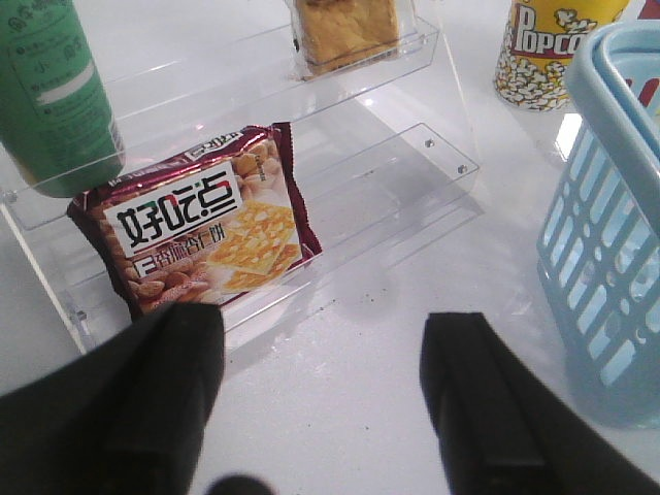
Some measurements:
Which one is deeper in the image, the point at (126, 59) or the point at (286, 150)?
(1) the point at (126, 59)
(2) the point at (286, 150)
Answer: (1)
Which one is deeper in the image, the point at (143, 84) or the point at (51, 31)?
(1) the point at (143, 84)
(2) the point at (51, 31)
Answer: (1)
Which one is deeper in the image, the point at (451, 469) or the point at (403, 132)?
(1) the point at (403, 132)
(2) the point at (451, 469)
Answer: (1)
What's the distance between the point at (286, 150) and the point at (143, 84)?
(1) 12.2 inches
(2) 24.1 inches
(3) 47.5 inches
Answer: (1)
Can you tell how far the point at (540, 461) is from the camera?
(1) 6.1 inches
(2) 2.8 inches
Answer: (2)
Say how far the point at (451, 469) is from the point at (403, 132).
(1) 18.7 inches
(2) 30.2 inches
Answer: (1)
